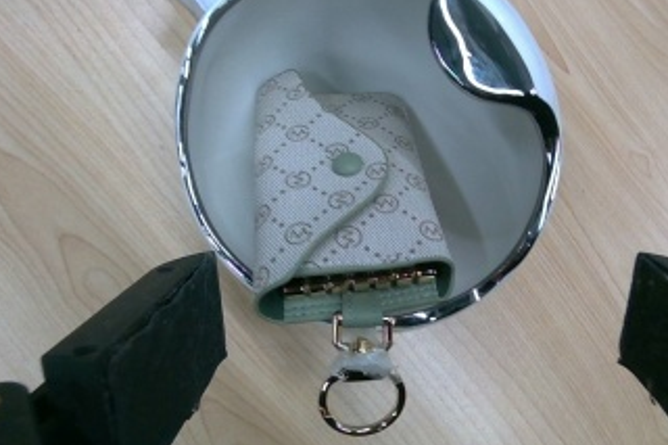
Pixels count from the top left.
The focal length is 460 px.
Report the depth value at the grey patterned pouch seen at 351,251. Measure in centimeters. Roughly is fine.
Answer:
14 centimeters
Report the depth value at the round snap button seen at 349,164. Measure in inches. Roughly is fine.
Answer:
6 inches
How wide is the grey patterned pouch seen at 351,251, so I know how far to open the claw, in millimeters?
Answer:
58 millimeters
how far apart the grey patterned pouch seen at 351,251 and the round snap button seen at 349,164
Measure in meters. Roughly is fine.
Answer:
0.03 meters
